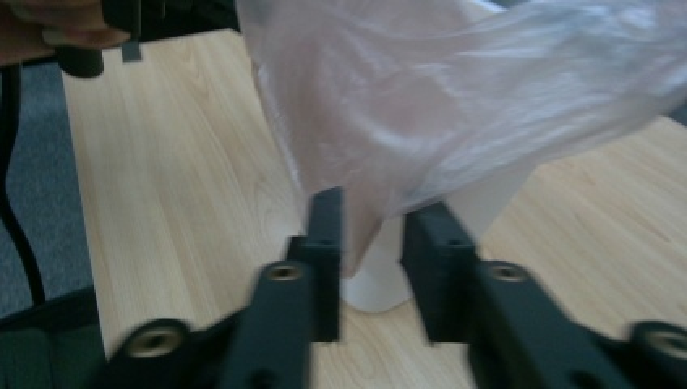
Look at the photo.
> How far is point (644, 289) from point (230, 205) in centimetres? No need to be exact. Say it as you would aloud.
Thirty-two centimetres
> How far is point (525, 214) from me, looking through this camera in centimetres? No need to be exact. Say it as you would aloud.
Thirty centimetres
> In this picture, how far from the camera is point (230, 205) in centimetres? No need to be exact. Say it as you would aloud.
Twenty-nine centimetres
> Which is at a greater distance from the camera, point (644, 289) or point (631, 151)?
Point (631, 151)
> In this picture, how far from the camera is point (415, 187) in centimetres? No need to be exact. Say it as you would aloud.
Nine centimetres
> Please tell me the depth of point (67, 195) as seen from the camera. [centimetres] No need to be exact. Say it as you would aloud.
One hundred seven centimetres
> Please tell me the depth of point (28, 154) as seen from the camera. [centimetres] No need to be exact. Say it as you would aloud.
One hundred sixteen centimetres
